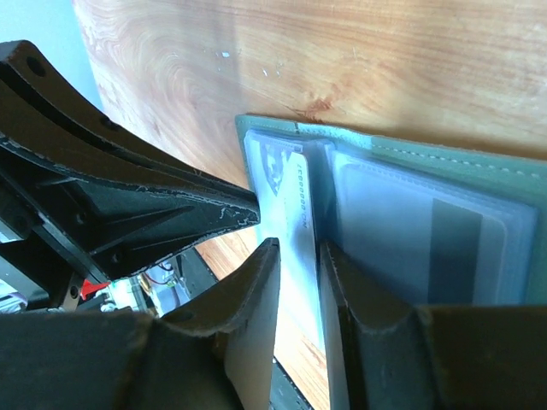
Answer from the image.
whether the spot at (176, 23) is farther from the viewer than the spot at (125, 146)
Write 1 for yes and 0 for no. 1
whether the spot at (367, 41) is farther from the viewer than the spot at (184, 309)
Write 1 for yes and 0 for no. 1
whether the spot at (520, 137) is farther from the viewer than the spot at (214, 184)
Write 1 for yes and 0 for no. 0
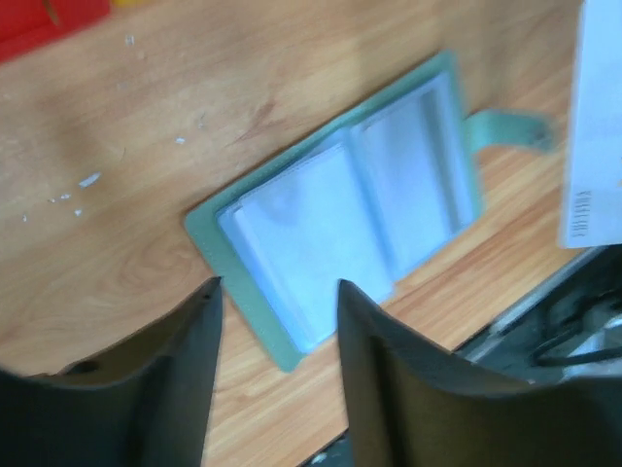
whether the spot at (252, 77) is farther from the viewer than the spot at (616, 290)
Write 1 for yes and 0 for no. 0
whether the spot at (379, 439) is farther from the viewer than the spot at (508, 225)
Write 1 for yes and 0 for no. 0
whether the spot at (557, 63) is farther from the viewer than the spot at (342, 164)
Write 1 for yes and 0 for no. 1
